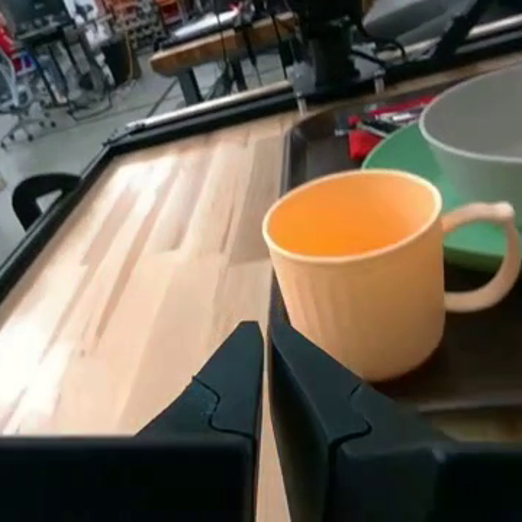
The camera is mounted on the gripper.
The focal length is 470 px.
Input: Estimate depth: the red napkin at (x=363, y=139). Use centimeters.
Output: Around 49.5 centimeters.
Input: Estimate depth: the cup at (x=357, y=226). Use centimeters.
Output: Around 27.2 centimeters.
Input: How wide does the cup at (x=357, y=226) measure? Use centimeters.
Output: About 11.6 centimeters across.
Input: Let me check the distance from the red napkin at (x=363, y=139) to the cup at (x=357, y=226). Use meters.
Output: Roughly 0.258 meters in a straight line.
